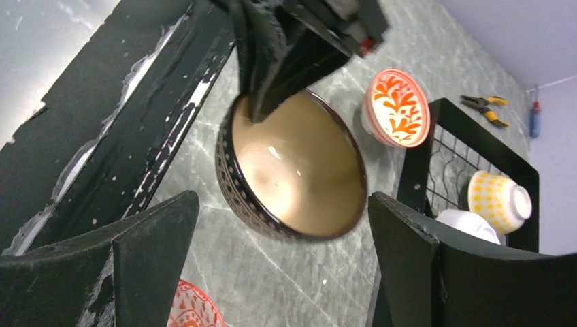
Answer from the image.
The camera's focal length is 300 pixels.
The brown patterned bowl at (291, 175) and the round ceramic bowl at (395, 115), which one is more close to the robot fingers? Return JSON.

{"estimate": "brown patterned bowl"}

